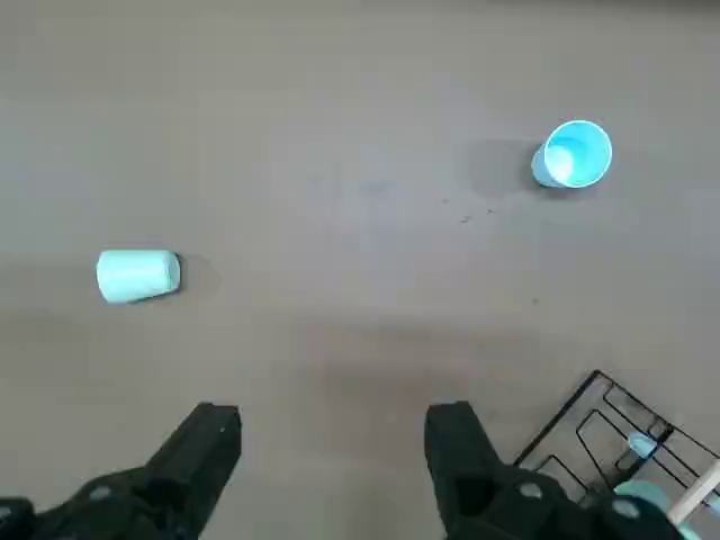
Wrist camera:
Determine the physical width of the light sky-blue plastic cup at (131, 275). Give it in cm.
about 6.7 centimeters
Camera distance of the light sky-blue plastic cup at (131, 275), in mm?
about 565 millimeters
